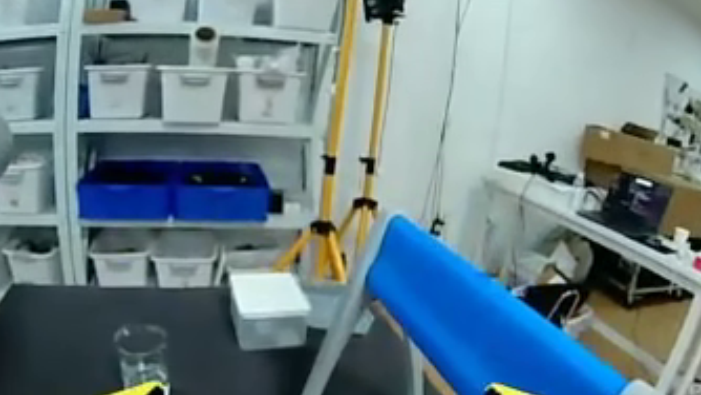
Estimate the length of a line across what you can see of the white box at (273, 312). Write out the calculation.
Actual size ≈ 11.0 cm
Edge pixels: (231, 312), (309, 312)
Size in the image = 309 - 231 = 78 px
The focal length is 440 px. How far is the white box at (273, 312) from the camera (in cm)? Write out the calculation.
Distance = focal length × actual size / size in the image = 440 × 11.0 / 78 = 62.1 cm
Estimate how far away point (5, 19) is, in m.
1.380
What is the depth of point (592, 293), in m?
2.807
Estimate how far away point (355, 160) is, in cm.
247.6
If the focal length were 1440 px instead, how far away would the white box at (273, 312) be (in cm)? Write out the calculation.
Distance = focal length × actual size / size in the image = 1440 × 11.0 / 78 = 203.1 cm
